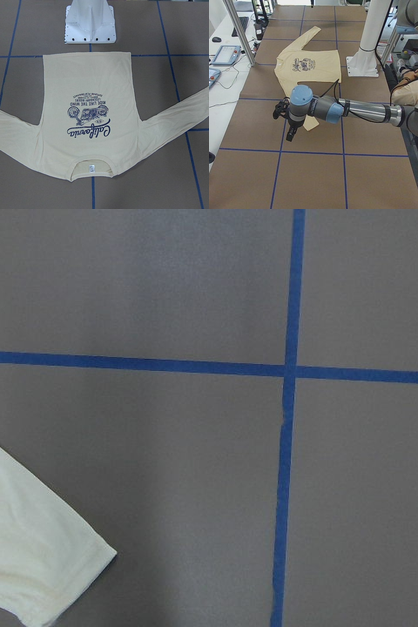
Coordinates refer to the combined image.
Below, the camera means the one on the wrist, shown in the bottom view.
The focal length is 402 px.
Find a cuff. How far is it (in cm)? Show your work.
Position in the image: (80, 578)
Edge pixels: (61, 579), (79, 596)
Size in the image = sqrt((79 - 61)**2 + (596 - 579)**2) = 25 px
Real size ~ 2.1 cm
Distance = focal length * real size / size in the image = 402 * 2.1 / 25 = 33.8 cm
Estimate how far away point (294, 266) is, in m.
0.337
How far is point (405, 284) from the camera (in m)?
0.334
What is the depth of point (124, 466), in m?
0.343
